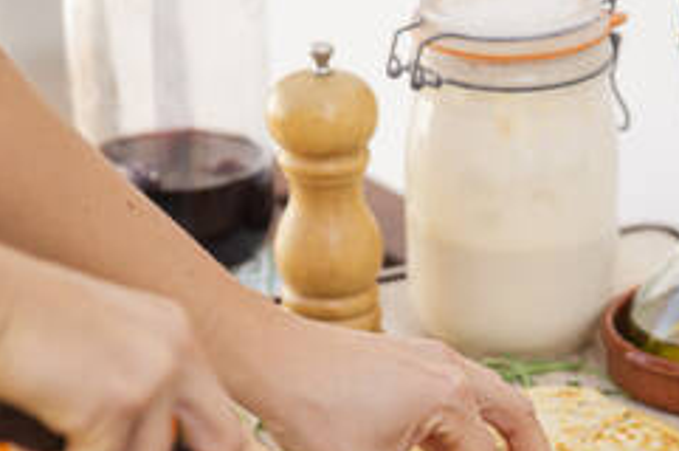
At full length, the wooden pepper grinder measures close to 140 mm.
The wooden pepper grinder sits 1184 mm from the camera.
